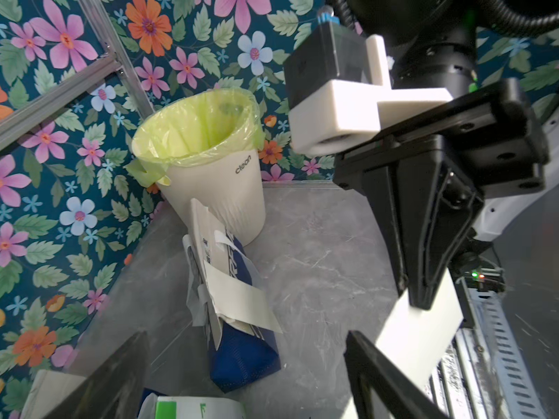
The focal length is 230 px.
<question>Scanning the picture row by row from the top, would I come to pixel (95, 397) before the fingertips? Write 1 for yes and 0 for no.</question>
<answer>0</answer>
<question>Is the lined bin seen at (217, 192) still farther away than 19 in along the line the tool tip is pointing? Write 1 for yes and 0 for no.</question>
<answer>0</answer>
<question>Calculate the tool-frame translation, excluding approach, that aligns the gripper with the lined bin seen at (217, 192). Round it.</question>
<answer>left by 3 in, down by 4 in</answer>
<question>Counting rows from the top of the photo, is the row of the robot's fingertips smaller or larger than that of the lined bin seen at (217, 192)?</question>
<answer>larger</answer>
